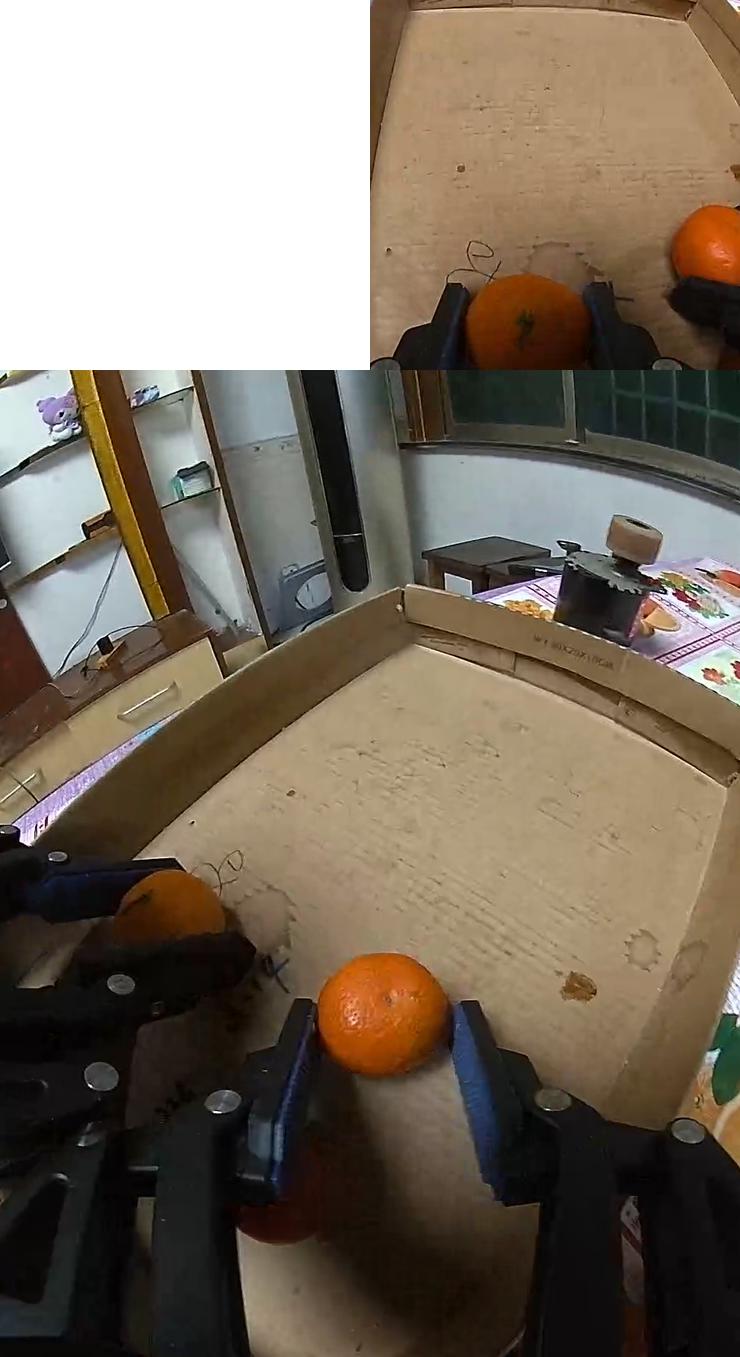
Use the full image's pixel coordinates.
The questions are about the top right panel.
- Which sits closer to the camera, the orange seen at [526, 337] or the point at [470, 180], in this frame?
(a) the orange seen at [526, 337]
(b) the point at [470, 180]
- (a) the orange seen at [526, 337]
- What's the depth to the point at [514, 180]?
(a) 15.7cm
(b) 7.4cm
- (a) 15.7cm
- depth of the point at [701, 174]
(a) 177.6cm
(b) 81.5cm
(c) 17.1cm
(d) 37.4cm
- (c) 17.1cm
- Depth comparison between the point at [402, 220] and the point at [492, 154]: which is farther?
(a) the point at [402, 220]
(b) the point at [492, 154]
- (b) the point at [492, 154]
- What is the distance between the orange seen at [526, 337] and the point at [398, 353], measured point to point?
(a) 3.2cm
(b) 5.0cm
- (a) 3.2cm
